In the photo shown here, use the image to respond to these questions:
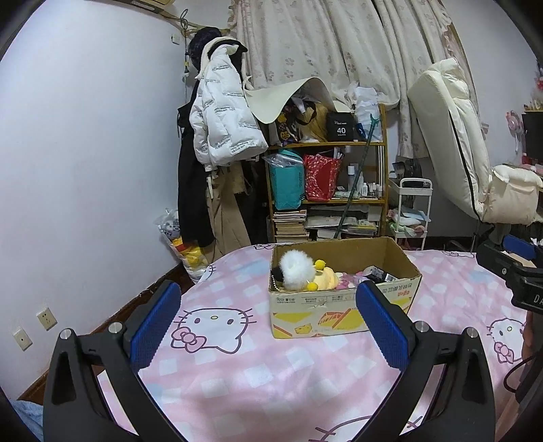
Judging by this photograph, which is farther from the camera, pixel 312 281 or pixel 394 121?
pixel 394 121

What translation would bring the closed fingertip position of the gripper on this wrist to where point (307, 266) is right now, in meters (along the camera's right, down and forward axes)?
(0.056, 0.029, 0.162)

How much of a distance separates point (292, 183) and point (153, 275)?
38.60 inches

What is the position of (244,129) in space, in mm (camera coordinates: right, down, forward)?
(-104, -396, 841)

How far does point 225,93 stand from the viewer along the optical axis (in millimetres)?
858

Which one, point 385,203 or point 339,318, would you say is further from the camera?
point 385,203

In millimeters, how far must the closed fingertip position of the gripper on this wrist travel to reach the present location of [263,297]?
323

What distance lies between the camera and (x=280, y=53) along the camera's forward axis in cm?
111.1

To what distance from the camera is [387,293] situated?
0.266m

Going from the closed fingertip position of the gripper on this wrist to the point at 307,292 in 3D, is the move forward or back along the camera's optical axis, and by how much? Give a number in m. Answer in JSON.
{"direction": "forward", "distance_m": 0.139}

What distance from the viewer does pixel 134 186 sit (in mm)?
962

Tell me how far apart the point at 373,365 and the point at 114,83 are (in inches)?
58.10

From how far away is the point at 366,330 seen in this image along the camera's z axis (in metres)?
0.303

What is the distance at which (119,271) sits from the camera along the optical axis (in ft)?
2.914

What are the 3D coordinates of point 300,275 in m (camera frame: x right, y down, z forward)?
(0.044, 0.075, 0.281)

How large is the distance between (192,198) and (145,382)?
958 millimetres

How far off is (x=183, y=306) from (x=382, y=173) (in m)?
1.252

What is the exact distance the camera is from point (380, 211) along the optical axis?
1.131m

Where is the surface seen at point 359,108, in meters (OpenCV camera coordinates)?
(0.497, -0.613, 0.945)

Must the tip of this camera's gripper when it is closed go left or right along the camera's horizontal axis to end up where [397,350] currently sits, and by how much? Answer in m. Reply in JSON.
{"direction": "right", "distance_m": 0.050}

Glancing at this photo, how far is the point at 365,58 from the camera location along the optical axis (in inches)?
36.53

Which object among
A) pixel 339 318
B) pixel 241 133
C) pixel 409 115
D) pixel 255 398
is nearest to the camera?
pixel 255 398

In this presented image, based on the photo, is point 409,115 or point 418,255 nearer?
point 418,255

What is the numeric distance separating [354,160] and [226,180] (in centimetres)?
83.4

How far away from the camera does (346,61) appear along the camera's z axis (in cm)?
102.6

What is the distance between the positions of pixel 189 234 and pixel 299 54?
1396mm

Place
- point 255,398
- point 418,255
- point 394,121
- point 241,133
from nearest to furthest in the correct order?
1. point 255,398
2. point 418,255
3. point 241,133
4. point 394,121
